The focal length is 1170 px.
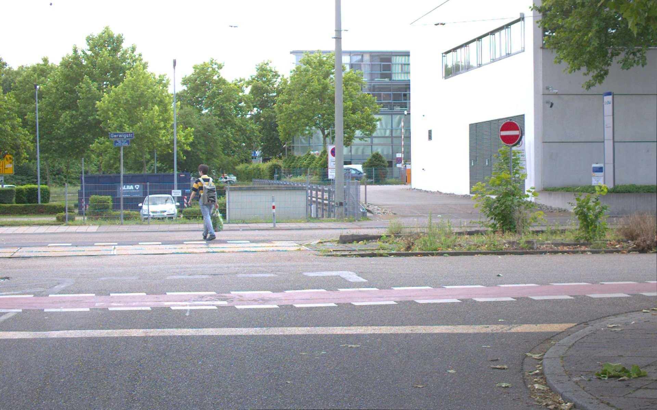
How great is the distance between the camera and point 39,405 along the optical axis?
7.63m

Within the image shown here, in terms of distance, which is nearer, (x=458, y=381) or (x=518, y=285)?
(x=458, y=381)

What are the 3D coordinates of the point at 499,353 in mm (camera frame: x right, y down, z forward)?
(1520, 1335, 10311)

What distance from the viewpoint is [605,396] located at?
798cm

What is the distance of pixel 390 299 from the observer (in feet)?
46.6

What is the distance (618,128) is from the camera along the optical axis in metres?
39.8

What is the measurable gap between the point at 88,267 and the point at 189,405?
12246 millimetres

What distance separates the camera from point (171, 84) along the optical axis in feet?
249

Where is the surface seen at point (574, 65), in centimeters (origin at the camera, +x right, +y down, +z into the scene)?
(965, -524, 4564)

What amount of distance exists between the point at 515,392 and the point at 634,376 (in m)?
0.91

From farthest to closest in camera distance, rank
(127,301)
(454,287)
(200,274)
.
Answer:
(200,274) → (454,287) → (127,301)

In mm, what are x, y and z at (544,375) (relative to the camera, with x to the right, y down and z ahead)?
(1722, 1372, 9242)

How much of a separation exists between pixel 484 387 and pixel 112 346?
11.3 feet

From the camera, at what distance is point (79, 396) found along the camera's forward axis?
26.2 feet

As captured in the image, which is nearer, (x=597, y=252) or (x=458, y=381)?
(x=458, y=381)

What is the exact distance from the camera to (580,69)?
45.7 meters

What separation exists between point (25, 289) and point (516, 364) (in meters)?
7.99

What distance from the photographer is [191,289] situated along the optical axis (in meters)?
15.4

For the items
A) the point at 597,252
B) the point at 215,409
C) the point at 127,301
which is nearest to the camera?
the point at 215,409

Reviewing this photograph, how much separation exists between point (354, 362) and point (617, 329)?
3187 mm

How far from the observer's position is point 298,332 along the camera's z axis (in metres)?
11.3

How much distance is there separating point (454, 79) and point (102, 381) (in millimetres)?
53131

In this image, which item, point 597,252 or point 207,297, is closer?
point 207,297
